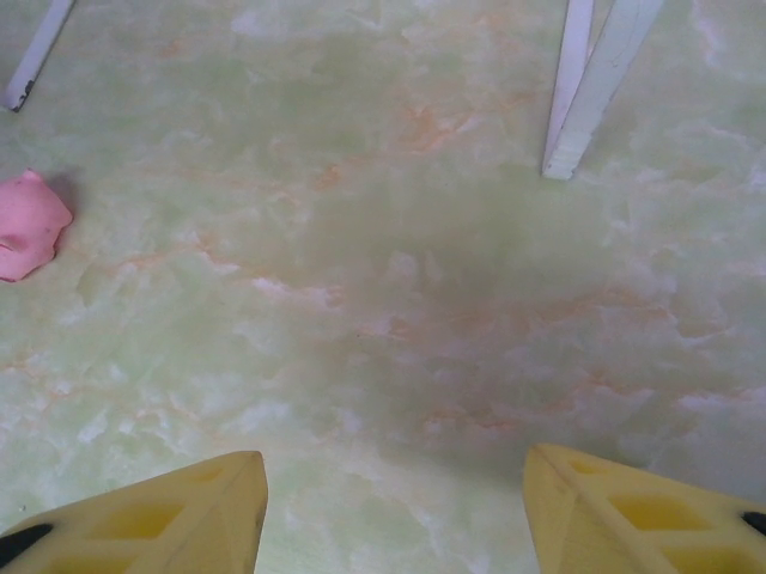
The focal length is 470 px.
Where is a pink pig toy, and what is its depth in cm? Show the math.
Location: (32, 214)
Opposite edges: (36, 173), (36, 268)
Size in pixels = 268 - 173 = 95 px
Physical size ≈ 4.2 cm
Distance from the camera = focal length × physical size / size in pixels = 470 × 4.2 / 95 = 20.8 cm
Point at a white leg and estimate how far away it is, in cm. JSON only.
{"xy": [587, 80], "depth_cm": 14.5}
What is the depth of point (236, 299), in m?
0.203
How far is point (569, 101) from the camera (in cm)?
21.4
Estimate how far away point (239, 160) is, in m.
0.224
